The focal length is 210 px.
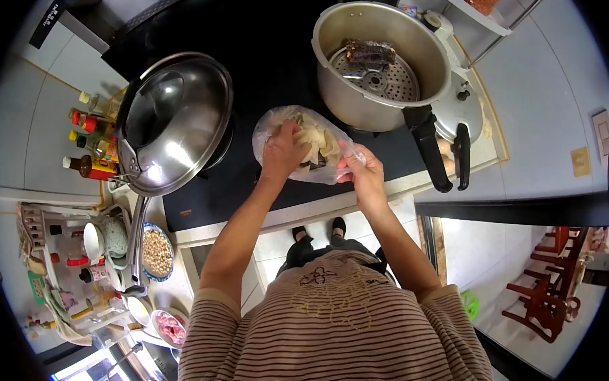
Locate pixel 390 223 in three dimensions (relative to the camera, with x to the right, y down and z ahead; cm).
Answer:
(13.4, 5.3, 30.9)

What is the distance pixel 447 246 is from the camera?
1.168 meters

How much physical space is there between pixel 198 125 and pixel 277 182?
18.8 centimetres

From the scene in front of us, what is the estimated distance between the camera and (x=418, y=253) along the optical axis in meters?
0.300

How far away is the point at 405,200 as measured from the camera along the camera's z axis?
1.241 m

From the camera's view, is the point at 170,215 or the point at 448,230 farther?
the point at 448,230

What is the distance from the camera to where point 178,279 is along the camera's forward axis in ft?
1.643

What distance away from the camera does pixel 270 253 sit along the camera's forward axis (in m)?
1.263

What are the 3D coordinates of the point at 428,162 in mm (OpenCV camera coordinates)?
(194, -42, 287)

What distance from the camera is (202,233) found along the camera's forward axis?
0.505m

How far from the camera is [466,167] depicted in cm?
45.1

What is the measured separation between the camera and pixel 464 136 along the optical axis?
451 mm

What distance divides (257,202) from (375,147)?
12.63 inches

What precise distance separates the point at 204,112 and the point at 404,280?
47.5cm

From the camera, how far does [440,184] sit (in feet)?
0.922

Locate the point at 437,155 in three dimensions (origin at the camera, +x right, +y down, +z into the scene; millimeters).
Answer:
(211, -53, 282)

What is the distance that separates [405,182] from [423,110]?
24.8cm

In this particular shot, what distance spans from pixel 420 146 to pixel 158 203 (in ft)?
2.235

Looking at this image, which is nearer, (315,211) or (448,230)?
(315,211)

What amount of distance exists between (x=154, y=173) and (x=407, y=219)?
4.426ft
